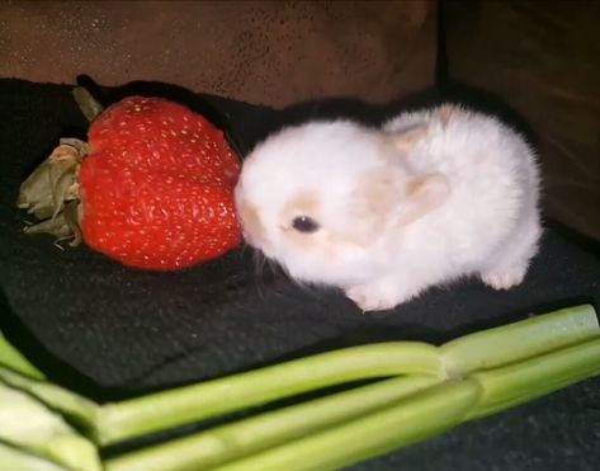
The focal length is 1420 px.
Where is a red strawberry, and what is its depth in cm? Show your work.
Location: (143, 188)
Endpoints: (24, 183), (232, 191)
Size in the image = √((232 − 24)² + (191 − 183)²) = 208 px
Real size ≈ 5.6 cm
Distance from the camera = focal length × real size / size in the image = 1420 × 5.6 / 208 = 38.2 cm
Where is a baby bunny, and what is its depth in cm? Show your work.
Location: (393, 203)
Endpoints: (236, 206), (538, 203)
Size in the image = √((538 − 236)² + (206 − 203)²) = 302 px
Real size ≈ 8.1 cm
Distance from the camera = focal length × real size / size in the image = 1420 × 8.1 / 302 = 38.1 cm
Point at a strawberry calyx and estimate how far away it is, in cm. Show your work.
Location: (60, 183)
Endpoints: (45, 232), (85, 89)
Size in the image = √((85 − 45)² + (232 − 89)²) = 148 px
Real size ≈ 4.1 cm
Distance from the camera = focal length × real size / size in the image = 1420 × 4.1 / 148 = 39.3 cm
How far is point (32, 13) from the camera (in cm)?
48.1
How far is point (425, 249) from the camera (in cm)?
38.7
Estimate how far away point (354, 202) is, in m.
0.37
